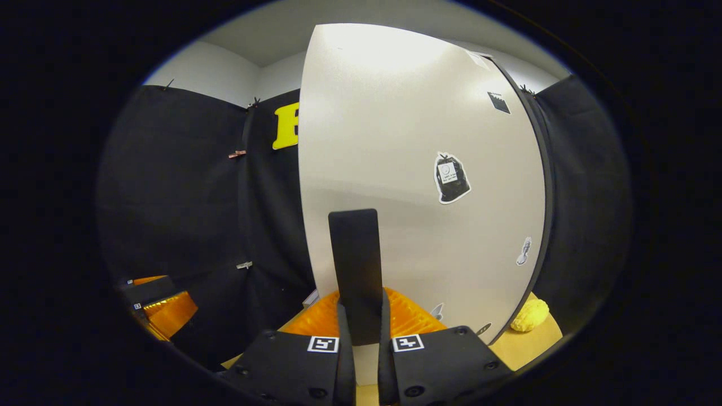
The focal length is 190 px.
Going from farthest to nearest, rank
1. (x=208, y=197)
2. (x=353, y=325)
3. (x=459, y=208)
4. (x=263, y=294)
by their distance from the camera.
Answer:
1. (x=263, y=294)
2. (x=208, y=197)
3. (x=459, y=208)
4. (x=353, y=325)

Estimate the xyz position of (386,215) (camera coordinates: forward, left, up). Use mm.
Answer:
(124, -17, -6)

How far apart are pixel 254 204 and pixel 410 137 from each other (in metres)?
0.911

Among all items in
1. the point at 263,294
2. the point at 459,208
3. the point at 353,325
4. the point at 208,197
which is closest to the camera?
the point at 353,325

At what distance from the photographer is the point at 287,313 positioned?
0.884 m

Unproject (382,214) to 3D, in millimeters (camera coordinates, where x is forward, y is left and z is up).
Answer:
(124, -14, -6)

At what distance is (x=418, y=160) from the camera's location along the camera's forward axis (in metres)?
0.123

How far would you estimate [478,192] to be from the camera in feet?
0.412

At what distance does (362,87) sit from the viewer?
118 mm

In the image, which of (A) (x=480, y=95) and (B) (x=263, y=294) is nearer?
(A) (x=480, y=95)

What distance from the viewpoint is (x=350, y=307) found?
10.5 centimetres

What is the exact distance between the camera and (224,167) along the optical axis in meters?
0.776

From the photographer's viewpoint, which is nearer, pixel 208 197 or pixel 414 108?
pixel 414 108

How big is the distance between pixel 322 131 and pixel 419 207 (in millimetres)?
95

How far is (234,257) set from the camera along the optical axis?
81.5cm

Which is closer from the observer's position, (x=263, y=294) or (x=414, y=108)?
(x=414, y=108)

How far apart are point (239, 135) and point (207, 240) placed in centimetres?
69.5

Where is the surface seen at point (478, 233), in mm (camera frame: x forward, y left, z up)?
(128, -97, -24)

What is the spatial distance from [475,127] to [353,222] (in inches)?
5.35

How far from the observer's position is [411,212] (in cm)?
12.5

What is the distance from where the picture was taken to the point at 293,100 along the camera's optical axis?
792 mm

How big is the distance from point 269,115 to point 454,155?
41.34 inches

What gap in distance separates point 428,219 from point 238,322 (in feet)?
4.405
